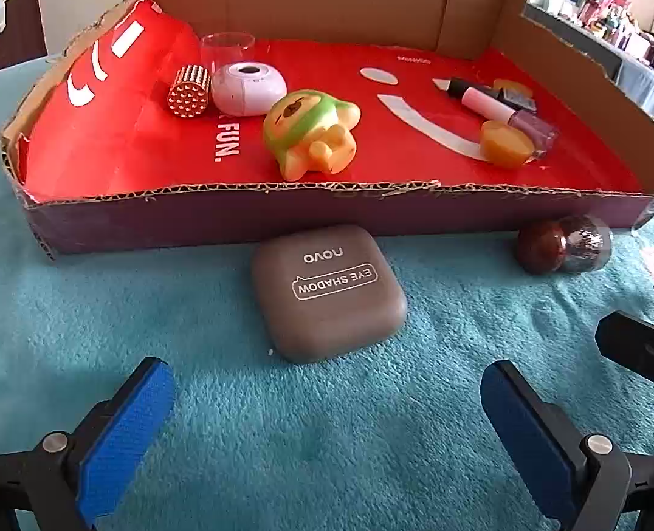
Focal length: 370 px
1. Checking: how far is the box near (341, 217) from my camera right now? Use a full sentence.
Measured from the camera, the box near (341, 217) is 140 mm away.
2. Distance from the box near (341, 217) to the spot at pixel (345, 390)? Use a full sentence.
The vector from the spot at pixel (345, 390) to the box near (341, 217) has a length of 63 mm.
3. Estimate the distance between the camera and the spot at pixel (46, 426). Use a full sentence.
The estimated depth of the spot at pixel (46, 426) from the camera is 93 mm.
